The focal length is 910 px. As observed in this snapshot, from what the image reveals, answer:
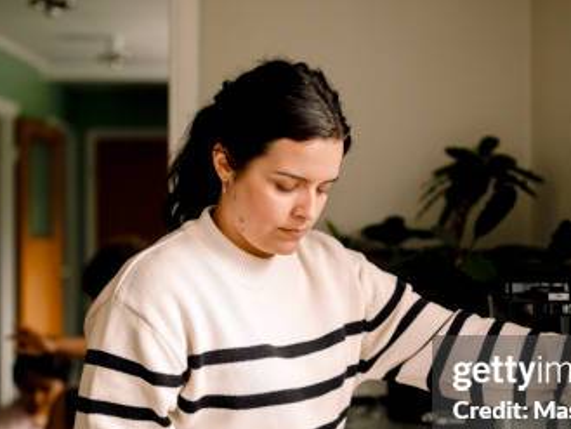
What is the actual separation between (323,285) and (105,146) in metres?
6.66

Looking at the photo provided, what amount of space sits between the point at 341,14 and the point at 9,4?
115 inches

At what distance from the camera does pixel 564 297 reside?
1.43m

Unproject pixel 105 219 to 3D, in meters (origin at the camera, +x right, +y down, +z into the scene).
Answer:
(-1.51, 0.05, 7.70)

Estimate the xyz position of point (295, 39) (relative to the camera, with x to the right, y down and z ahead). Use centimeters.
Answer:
(3, -47, 248)

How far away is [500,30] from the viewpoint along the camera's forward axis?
2.48 meters

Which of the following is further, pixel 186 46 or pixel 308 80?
pixel 186 46

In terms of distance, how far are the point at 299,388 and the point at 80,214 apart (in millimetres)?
6653

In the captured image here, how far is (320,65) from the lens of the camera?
97.7 inches

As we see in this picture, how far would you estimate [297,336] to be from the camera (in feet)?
4.09

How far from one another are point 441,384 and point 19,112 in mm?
5136

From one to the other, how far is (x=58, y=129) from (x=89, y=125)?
0.98 m

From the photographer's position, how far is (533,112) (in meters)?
2.45

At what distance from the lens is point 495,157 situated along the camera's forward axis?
87.8 inches

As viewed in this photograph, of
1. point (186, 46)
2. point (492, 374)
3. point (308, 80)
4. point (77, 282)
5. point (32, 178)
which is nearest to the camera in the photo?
point (308, 80)

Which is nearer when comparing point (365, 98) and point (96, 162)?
point (365, 98)

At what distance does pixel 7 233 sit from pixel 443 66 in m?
3.65

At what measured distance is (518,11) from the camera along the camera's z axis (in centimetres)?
248

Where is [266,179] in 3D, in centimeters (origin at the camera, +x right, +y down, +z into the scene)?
(-2, -4, 117)

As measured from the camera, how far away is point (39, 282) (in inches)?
244

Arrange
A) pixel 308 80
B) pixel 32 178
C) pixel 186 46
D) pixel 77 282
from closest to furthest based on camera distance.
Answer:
pixel 308 80 < pixel 186 46 < pixel 32 178 < pixel 77 282

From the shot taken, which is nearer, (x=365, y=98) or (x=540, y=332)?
(x=540, y=332)

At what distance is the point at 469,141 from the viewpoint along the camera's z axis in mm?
2474
